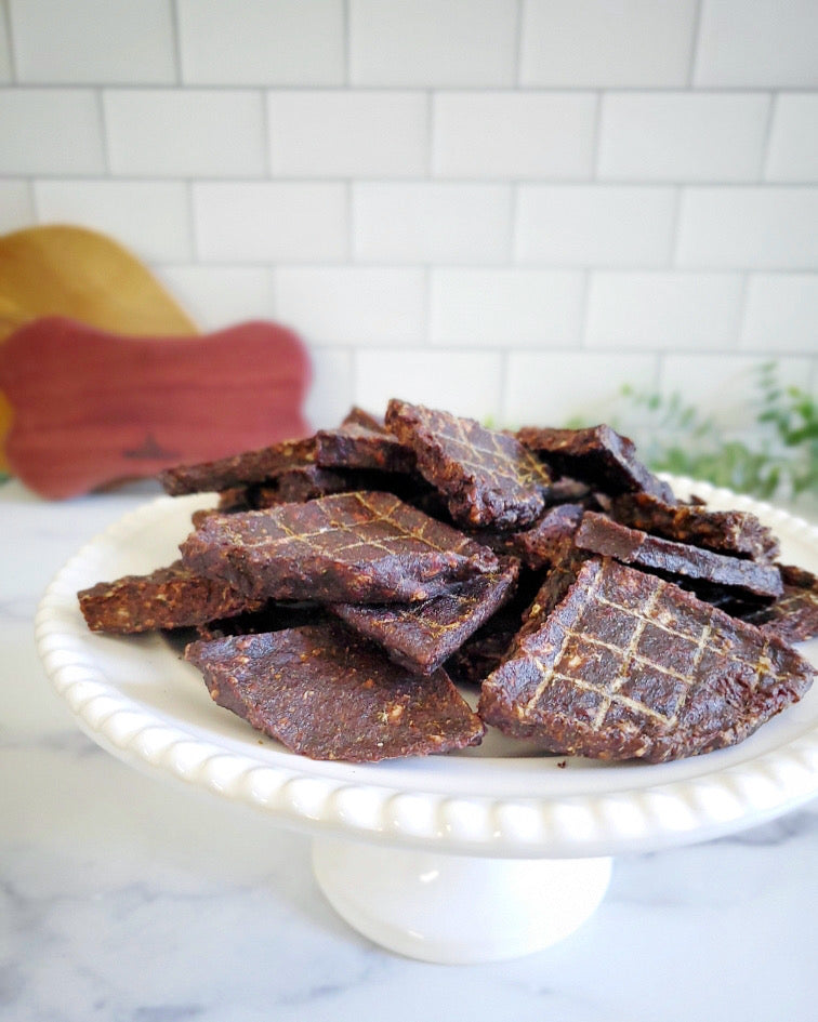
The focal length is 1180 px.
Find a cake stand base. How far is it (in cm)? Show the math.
Location: (458, 899)
Opposite edges: (321, 888), (594, 910)
Size in pixels = √((594 − 321)² + (910 − 888)²) = 274 px
Physical size ≈ 8.9 cm
Depth = focal length × physical size / size in pixels = 1180 × 8.9 / 274 = 38.3 cm
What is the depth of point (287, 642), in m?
0.36
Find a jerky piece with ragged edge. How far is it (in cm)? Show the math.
Location: (337, 552)
Opposite edges: (181, 547), (495, 556)
Size in pixels = √((495 − 181)² + (556 − 547)²) = 314 px
Physical size ≈ 9.6 cm
Depth = focal length × physical size / size in pixels = 1180 × 9.6 / 314 = 36.1 cm
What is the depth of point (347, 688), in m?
0.35
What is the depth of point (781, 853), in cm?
42.1
